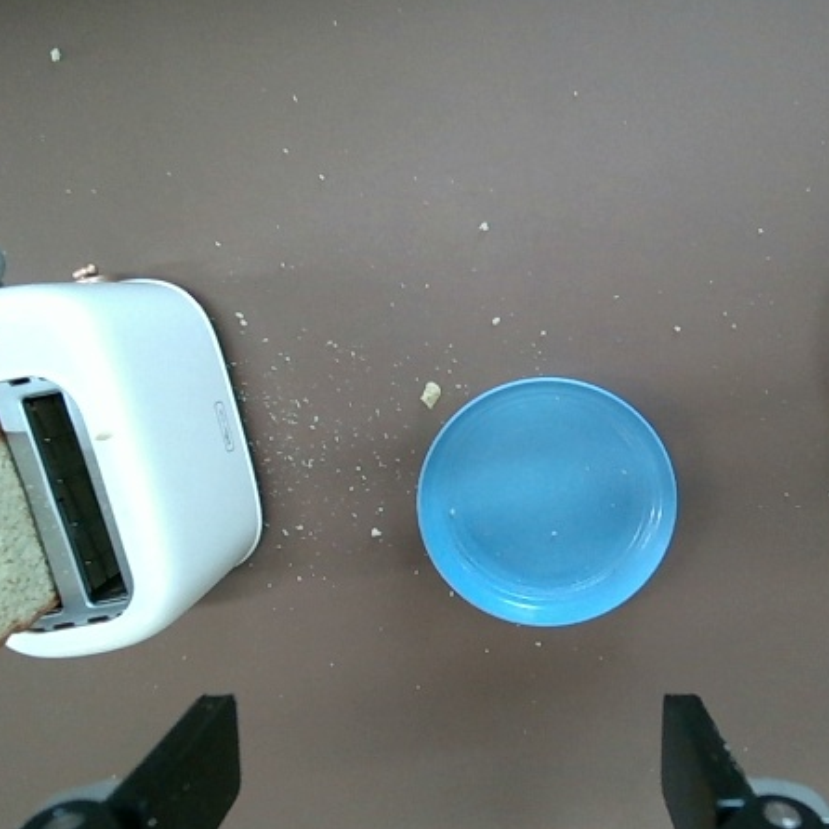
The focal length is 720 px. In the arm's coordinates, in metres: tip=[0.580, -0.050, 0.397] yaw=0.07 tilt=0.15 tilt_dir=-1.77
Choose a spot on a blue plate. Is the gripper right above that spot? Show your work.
Blue plate: at (549, 495)
Where the gripper would land: (505, 401)
Gap right in the picture ≈ 0.033 m
Gap up in the picture ≈ -0.076 m
Picture right, in the arm's axes = (cos(yaw), sin(yaw)) = (cos(0.07), sin(0.07)) = (0.998, 0.070)
Picture up, in the arm's axes = (-sin(yaw), cos(yaw)) = (-0.070, 0.998)
Move = gap right × picture right + gap up × picture up = 0.033 × (0.998, 0.070) + (-0.076) × (-0.070, 0.998) = (0.038, -0.074) m
New position = tip + move = (0.580, -0.050) + (0.038, -0.074) = (0.618, -0.124) m
Length of the move = √(0.038² + (-0.074)²) = 0.083 m
Lined up (within 0.02 m)? 0.083 ≥ 0.02, so no
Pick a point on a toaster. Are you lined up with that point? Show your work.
Toaster: at (103, 378)
Where the gripper would land: (505, 401)
Gap right in the picture ≈ -0.219 m
Gap up in the picture ≈ 0.043 m
Picture right, in the arm's axes = (cos(yaw), sin(yaw)) = (cos(0.07), sin(0.07)) = (0.998, 0.070)
Picture up, in the arm's axes = (-sin(yaw), cos(yaw)) = (-0.070, 0.998)
Move = gap right × picture right + gap up × picture up = -0.219 × (0.998, 0.070) + 0.043 × (-0.070, 0.998) = (-0.222, 0.028) m
New position = tip + move = (0.580, -0.050) + (-0.222, 0.028) = (0.358, -0.022) m
Length of the move = √((-0.222)² + 0.028²) = 0.224 m
Lined up (within 0.02 m)? 0.224 ≥ 0.02, so no
